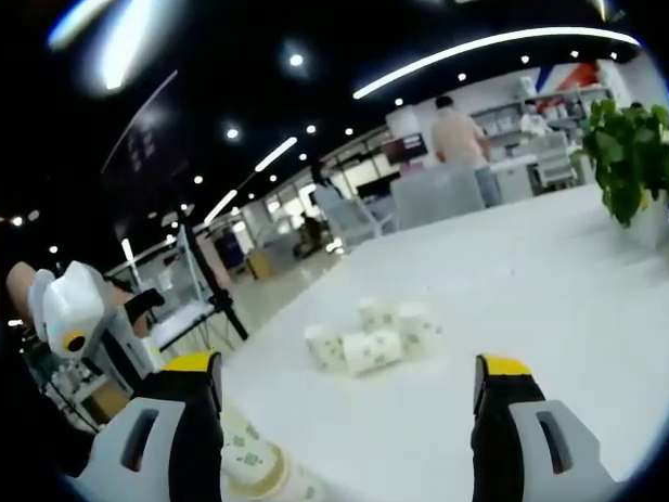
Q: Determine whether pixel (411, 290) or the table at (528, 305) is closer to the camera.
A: The table at (528, 305).
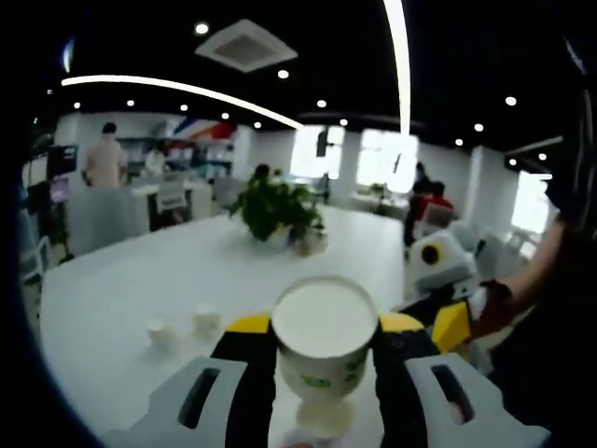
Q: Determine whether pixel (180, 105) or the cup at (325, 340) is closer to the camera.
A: The cup at (325, 340).
